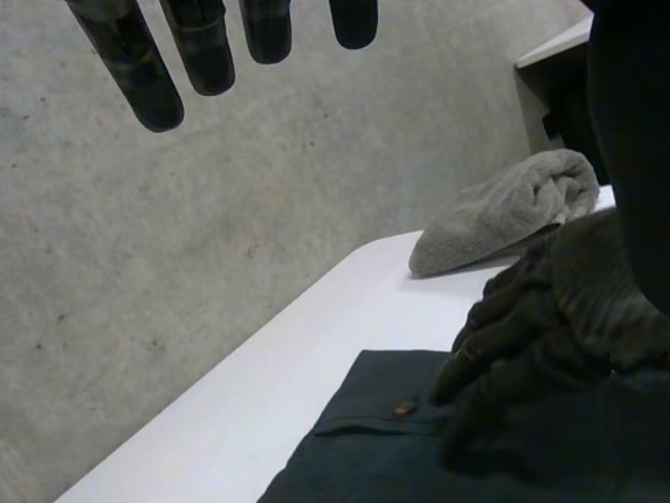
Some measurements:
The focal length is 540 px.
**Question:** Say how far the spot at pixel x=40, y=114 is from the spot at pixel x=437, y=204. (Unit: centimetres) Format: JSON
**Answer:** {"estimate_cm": 82.3}

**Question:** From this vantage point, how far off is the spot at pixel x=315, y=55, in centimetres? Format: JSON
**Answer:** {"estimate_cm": 101.5}

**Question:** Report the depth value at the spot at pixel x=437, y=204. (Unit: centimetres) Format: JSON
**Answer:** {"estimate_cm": 123.1}

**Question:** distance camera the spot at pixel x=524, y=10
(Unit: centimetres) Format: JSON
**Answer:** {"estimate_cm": 177.7}

